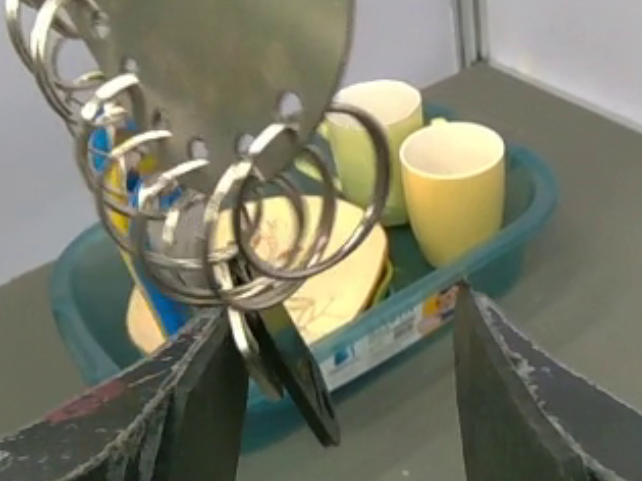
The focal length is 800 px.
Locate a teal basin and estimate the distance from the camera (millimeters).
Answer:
[512, 229], 557 millimeters

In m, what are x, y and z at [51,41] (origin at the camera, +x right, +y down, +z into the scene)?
(-0.041, -0.031, 0.124)

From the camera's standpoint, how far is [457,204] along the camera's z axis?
59.9cm

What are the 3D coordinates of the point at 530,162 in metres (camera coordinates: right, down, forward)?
(0.166, -0.062, 0.621)

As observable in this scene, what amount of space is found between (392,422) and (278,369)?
1.402ft

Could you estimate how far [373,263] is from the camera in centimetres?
58.9

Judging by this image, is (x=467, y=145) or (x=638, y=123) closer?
(x=467, y=145)

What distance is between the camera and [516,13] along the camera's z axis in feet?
2.963

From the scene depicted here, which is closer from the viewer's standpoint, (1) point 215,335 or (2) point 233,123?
(2) point 233,123

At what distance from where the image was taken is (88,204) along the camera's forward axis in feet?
2.706

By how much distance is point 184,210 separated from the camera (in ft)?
0.371

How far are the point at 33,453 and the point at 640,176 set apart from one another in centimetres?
72.4

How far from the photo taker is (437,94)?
912mm

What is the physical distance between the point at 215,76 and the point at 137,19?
1.8cm

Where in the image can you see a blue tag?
(166,310)

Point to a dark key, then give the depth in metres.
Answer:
(296, 376), 0.139 metres

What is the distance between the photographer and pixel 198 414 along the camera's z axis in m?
0.105

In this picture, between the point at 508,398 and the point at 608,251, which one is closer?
the point at 508,398

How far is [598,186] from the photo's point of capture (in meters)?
0.719

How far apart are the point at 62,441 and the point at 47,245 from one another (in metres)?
0.776
